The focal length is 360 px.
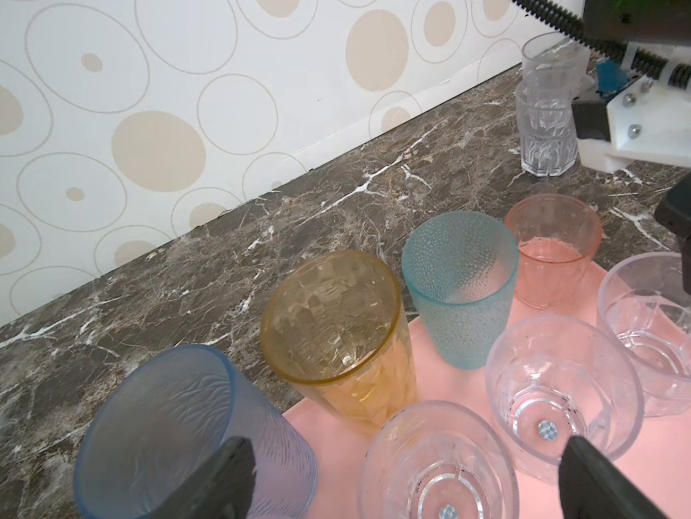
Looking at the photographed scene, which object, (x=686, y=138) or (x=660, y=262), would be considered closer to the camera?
(x=686, y=138)

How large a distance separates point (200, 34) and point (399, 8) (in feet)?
0.89

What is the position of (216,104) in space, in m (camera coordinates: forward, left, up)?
(0.516, 0.167, 0.195)

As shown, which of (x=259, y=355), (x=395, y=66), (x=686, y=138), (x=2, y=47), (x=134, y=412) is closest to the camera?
(x=686, y=138)

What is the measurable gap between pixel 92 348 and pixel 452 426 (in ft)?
1.44

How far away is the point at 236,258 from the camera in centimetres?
49.5

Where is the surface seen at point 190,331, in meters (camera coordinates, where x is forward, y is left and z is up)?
(0.442, 0.169, -0.076)

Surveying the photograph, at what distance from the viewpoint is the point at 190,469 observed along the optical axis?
0.19 meters

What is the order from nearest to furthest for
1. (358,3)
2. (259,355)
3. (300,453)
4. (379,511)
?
(379,511) → (300,453) → (259,355) → (358,3)

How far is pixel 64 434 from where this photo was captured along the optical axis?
412mm

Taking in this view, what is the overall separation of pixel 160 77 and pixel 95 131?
10.0 cm

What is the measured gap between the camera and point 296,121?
56.3 centimetres

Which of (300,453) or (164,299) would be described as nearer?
(300,453)

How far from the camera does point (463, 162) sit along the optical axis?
0.47 m

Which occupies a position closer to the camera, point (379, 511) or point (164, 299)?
point (379, 511)

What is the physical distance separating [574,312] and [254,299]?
340 millimetres

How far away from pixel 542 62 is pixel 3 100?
2.013 ft

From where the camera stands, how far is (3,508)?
382 mm

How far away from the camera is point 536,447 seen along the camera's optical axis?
24.7cm

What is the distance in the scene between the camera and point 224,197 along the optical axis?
591 mm

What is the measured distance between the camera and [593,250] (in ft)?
0.79

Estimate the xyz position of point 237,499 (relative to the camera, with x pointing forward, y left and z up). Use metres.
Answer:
(0.092, 0.025, -0.054)
